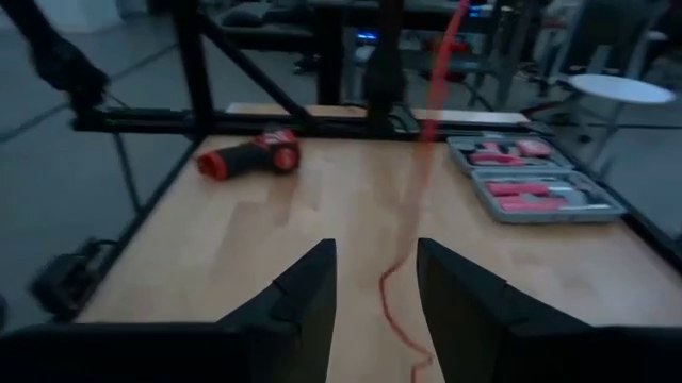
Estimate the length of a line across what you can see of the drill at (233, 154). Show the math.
Actual size ≈ 17.1 cm
Endpoints: (196, 158), (298, 148)
Size in pixels = √((298 - 196)² + (158 - 148)²) = 102 px
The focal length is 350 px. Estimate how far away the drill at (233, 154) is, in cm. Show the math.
Depth = focal length × actual size / size in pixels = 350 × 17.1 / 102 = 58.7 cm
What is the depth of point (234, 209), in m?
0.524
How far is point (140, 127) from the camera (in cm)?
71.9
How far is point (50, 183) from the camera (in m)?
1.933
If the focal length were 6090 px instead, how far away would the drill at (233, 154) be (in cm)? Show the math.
Depth = focal length × actual size / size in pixels = 6090 × 17.1 / 102 = 1021.0 cm
